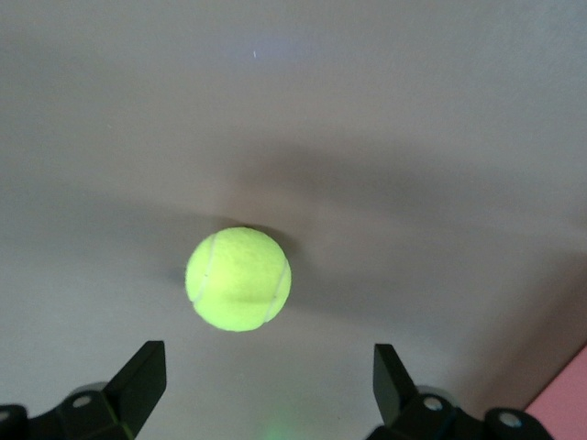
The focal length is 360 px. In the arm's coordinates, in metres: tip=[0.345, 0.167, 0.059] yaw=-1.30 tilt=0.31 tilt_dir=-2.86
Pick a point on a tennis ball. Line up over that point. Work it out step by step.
Tennis ball: at (238, 279)
Spot straight below the gripper: (275, 305)
Error right in the image: about -0.017 m
Error up in the image: about 0.021 m
Image right, in the arm's axes = (cos(yaw), sin(yaw)) = (cos(-1.30), sin(-1.30)) = (0.267, -0.964)
Image up, in the arm's axes = (-sin(yaw), cos(yaw)) = (0.964, 0.267)
Move = error right * image right + error up * image up = -0.017 * (0.267, -0.964) + 0.021 * (0.964, 0.267) = (0.016, 0.022) m
New position = tip + move = (0.345, 0.167) + (0.016, 0.022) = (0.361, 0.189) m
Distance to move = sqrt(0.016^2 + 0.022^2) = 0.027 m
Lined up before the move (within 0.02 m)? 0.027 >= 0.02, so no
